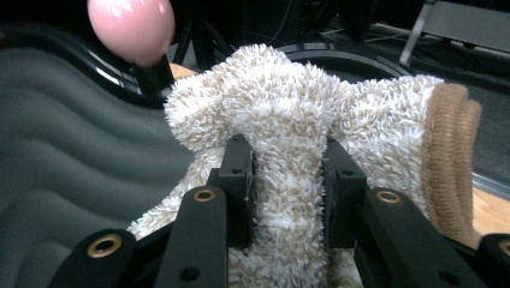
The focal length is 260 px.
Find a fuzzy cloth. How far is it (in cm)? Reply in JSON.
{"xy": [265, 97], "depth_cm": 9.8}
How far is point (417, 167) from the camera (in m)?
0.095
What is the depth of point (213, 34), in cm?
137.6
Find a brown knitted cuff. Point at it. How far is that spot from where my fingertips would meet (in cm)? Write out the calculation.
Where the fingertips would meet: pixel (275, 158), depth: about 11.2 cm
Brown knitted cuff: pixel (454, 111), depth: about 9.5 cm
Forward = object depth - fingertip depth = 9.5 - 11.2 = -1.7 cm
Right of the fingertips: about 6.4 cm
Down from the fingertips: about -1.8 cm
Total distance = sqrt(forward^2 + right^2 + down^2) = sqrt((-1.7)^2 + 6.4^2 + (-1.8)^2) = 6.9 cm
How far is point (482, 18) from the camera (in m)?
1.157
